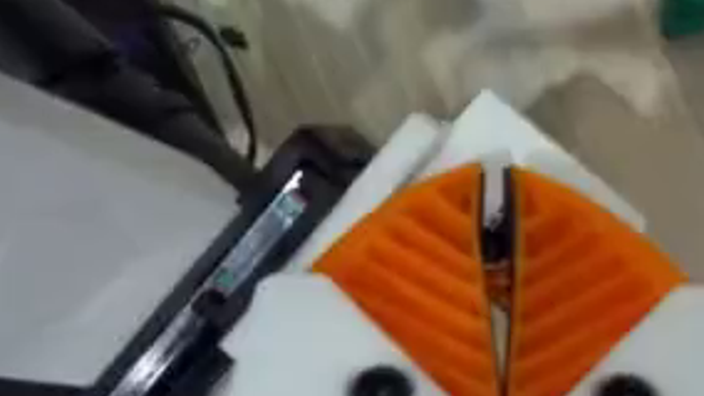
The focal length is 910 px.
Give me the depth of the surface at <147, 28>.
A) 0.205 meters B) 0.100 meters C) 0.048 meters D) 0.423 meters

D)

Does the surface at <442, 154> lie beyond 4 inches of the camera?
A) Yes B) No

A)

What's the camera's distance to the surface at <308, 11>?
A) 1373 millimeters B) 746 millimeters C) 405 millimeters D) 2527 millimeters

C)

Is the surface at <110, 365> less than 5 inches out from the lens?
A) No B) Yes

A)

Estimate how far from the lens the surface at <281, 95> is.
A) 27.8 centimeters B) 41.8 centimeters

B)

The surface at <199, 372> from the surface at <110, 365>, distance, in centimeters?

2.0 centimeters.

